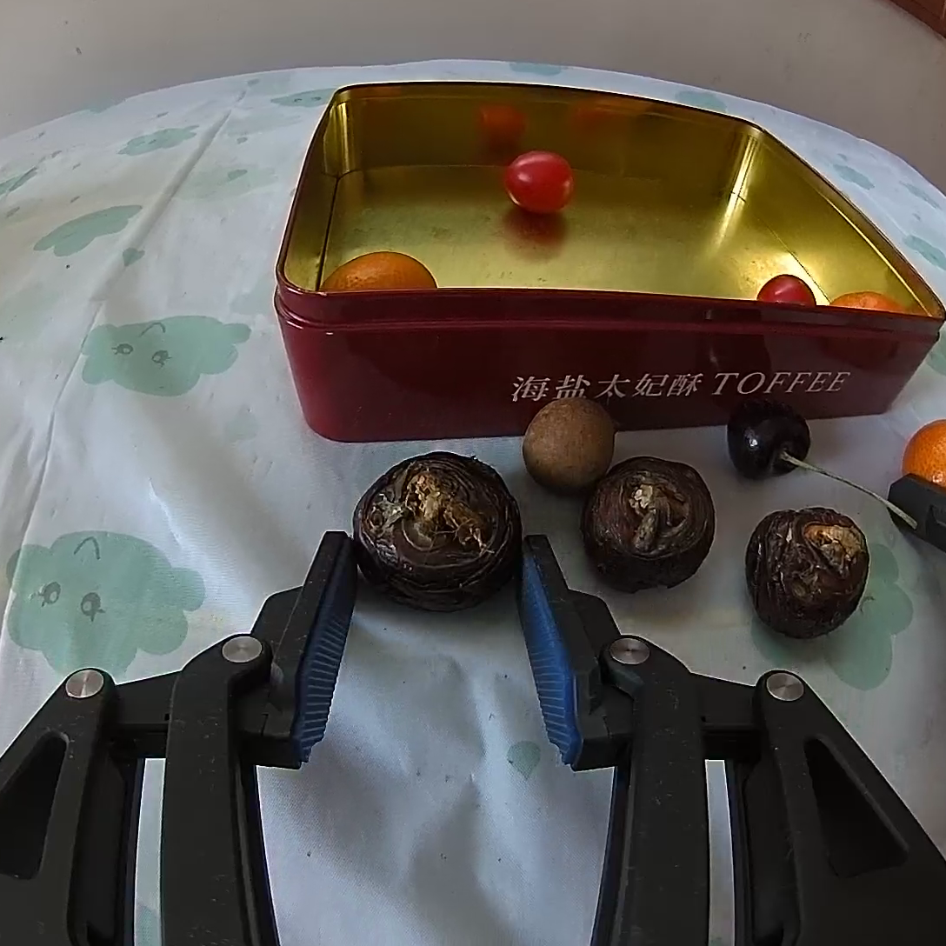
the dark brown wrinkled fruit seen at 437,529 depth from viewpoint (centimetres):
11
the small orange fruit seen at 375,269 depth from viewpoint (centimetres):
15
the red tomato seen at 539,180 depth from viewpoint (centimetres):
22
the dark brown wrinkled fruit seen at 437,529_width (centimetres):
4
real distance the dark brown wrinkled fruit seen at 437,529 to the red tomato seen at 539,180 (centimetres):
17
